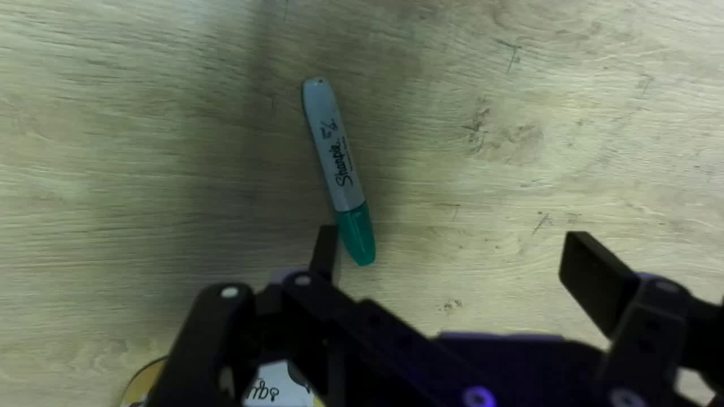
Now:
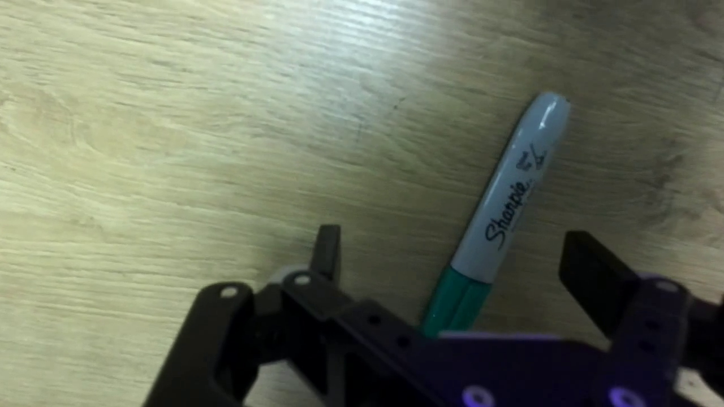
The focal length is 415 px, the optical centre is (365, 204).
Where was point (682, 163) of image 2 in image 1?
[489, 113]
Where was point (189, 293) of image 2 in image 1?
[149, 239]
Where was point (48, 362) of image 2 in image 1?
[30, 308]
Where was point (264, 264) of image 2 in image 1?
[208, 211]
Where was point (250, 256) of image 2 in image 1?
[196, 206]
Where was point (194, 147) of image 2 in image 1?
[137, 128]
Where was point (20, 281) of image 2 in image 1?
out of view
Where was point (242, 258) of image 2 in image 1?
[189, 208]
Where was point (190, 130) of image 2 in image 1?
[131, 115]
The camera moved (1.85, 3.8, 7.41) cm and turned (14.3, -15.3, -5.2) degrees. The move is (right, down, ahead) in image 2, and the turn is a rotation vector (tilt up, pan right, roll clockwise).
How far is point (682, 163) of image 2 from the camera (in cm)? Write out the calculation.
Match in image 1: (489, 113)
Lens distortion: small
Without the rotation = (489, 113) rotated by (-14.3, 15.3, 5.2) degrees = (624, 232)
Shift in y = 232 − 163 = 69 px
Pixels from centre = 232 − 204 = 28 px
Depth = (focal length × move down − pixels from centre × move ahead) / shift = (415 × 3.8 − 28 × 7.41) / 69 = (1577 − 207.48) / 69 = 1369.52 / 69 = 19.8 cm
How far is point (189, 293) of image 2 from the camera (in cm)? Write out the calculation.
Match in image 1: (149, 239)
Lens distortion: small
Without the rotation = (149, 239) rotated by (-14.3, 15.3, 5.2) degrees = (263, 325)
Shift in x = 263 − 189 = 74 px
Pixels from centre = 263 − 365 = -102 px
Depth = (focal length × move right − pixels from centre × move ahead) / shift = (415 × 1.85 − (-102) × 7.41) / 74 = (767.75 − (-755.82)) / 74 = 1523.57 / 74 = 20.6 cm
